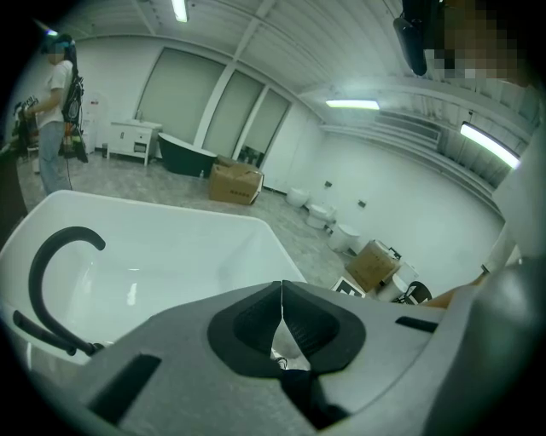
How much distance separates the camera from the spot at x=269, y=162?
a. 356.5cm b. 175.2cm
a
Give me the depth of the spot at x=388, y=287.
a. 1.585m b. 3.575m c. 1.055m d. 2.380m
a
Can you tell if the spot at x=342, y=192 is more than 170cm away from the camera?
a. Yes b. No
a
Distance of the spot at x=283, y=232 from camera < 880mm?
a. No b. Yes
a
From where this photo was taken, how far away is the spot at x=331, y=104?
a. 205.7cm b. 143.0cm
a
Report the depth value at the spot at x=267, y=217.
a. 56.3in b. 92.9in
b
